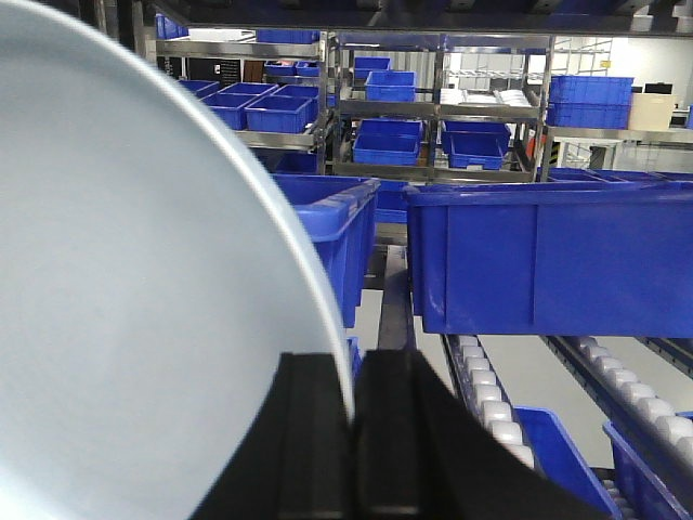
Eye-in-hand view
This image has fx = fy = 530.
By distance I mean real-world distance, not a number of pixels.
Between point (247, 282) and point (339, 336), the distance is 0.032 m.
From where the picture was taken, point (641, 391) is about 0.499 m away.
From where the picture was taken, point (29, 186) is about 0.144 m away.
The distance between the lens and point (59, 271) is 0.150 m.
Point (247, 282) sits 0.133 m from the camera.
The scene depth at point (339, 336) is 0.113 m.
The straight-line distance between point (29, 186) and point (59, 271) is 0.024 m.
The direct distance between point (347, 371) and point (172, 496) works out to 0.081 m.
